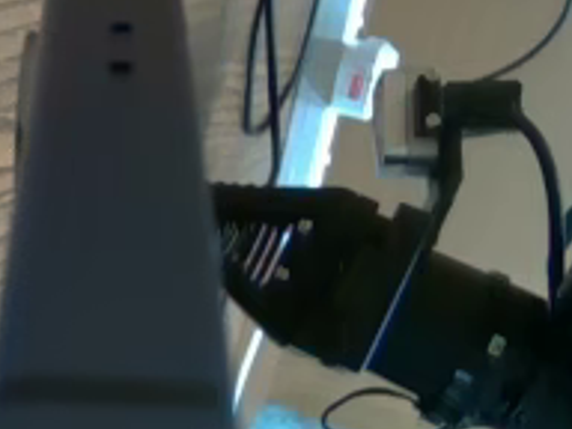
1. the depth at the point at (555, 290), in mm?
418 mm
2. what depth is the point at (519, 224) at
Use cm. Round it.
106 cm
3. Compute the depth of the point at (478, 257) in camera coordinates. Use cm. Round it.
107 cm
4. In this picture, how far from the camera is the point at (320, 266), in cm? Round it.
40 cm
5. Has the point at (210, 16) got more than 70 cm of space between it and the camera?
No
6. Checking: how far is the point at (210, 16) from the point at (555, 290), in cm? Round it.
18 cm
